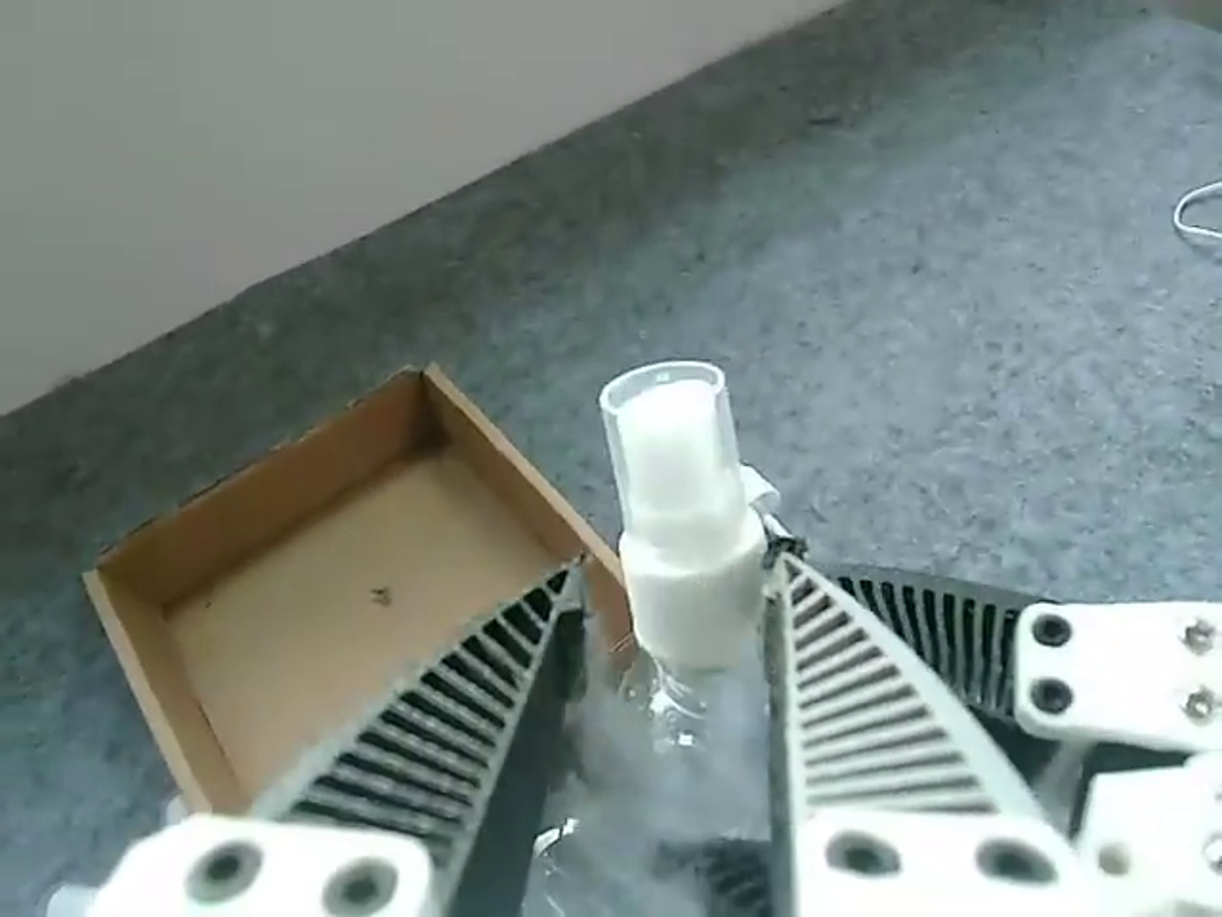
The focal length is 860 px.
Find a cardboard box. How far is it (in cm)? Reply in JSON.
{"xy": [270, 606], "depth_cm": 35.1}
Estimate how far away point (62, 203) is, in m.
0.392
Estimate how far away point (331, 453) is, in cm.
36.5
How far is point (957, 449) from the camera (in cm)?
37.0
